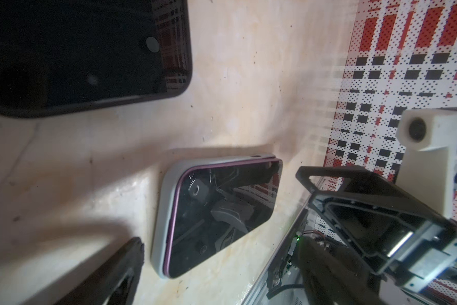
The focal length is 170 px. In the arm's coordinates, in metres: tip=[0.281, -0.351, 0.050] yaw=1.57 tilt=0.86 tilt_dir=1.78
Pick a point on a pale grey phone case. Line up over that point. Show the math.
Pale grey phone case: at (167, 199)
Where the gripper would land: (188, 226)
Error right in the image ≈ -0.010 m
Error up in the image ≈ 0.021 m
Image right, in the arm's axes = (cos(yaw), sin(yaw)) = (cos(1.57), sin(1.57)) = (0.001, 1.000)
Image up, in the arm's axes = (-sin(yaw), cos(yaw)) = (-1.000, 0.001)
Move = error right * image right + error up * image up = -0.010 * (0.001, 1.000) + 0.021 * (-1.000, 0.001) = (-0.021, -0.010) m
Target = tip + move = (0.281, -0.351) + (-0.021, -0.010) = (0.260, -0.361) m
Length of the move = sqrt((-0.021)^2 + (-0.010)^2) = 0.023 m
Lined up to begin with (within 0.02 m)? 0.023 >= 0.02, so no
